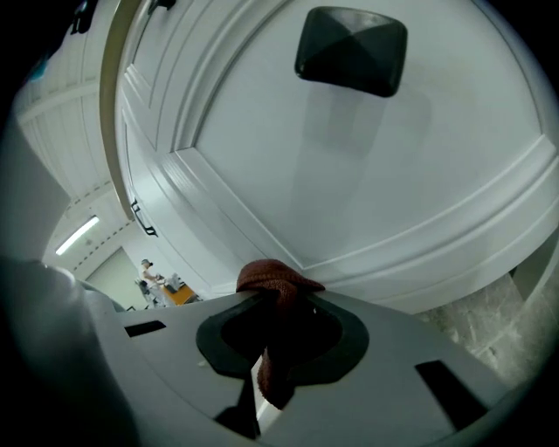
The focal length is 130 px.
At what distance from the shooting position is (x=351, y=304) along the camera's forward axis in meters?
0.067

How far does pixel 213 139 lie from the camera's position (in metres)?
0.074

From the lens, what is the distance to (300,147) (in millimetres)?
60

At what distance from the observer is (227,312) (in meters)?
0.060

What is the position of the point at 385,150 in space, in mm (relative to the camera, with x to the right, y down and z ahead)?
(45, -31, 45)

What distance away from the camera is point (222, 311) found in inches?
2.40

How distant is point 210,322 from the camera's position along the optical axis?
0.051 metres

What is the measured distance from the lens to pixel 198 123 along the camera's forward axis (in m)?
0.067

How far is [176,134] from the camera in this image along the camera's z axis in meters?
0.070

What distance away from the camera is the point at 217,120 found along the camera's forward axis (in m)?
0.065
